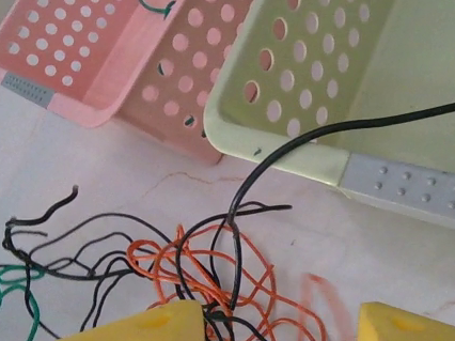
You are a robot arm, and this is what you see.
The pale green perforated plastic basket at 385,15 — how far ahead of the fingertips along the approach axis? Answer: 17.0 centimetres
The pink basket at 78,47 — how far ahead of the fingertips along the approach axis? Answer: 29.6 centimetres
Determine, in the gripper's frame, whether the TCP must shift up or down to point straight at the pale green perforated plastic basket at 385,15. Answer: Up
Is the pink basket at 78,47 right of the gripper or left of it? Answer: Left
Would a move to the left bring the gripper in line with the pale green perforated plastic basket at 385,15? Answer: No
